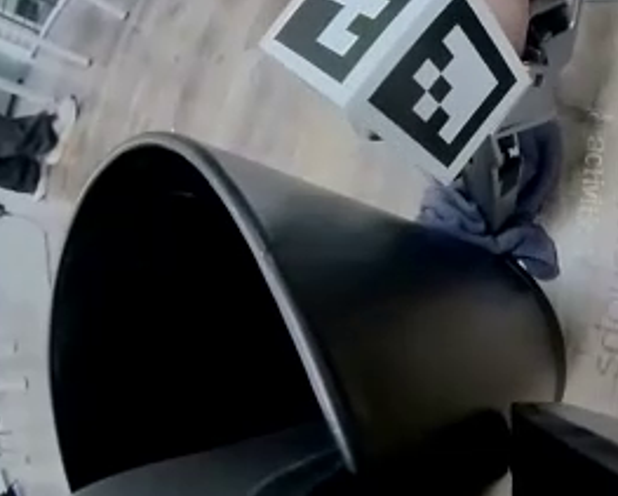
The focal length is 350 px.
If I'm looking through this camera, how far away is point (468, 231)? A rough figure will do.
23 cm

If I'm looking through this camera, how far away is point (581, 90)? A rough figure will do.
22 cm

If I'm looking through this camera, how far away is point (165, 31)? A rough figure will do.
87 cm

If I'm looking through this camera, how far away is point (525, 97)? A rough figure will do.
14 cm

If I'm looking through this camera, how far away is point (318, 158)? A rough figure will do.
42 cm

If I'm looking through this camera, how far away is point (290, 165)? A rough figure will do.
45 cm

